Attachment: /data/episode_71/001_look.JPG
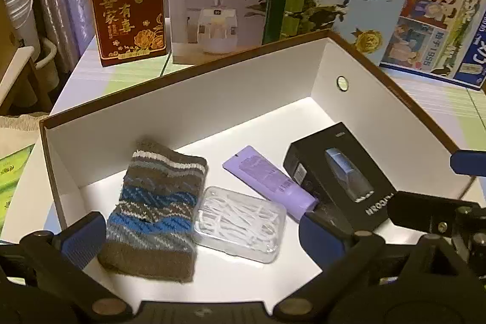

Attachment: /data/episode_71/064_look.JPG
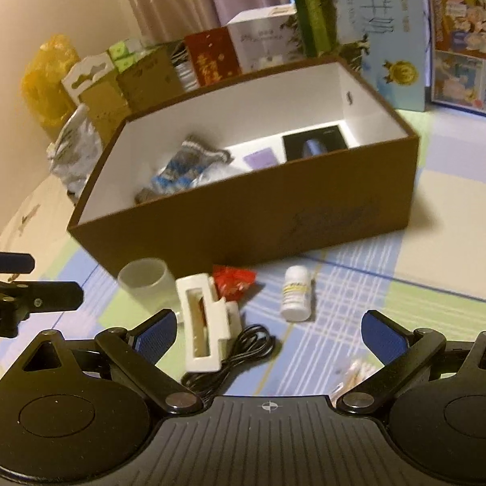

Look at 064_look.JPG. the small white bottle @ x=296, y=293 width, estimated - 3.0 cm.
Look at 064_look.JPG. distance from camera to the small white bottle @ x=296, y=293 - 26.6 cm.
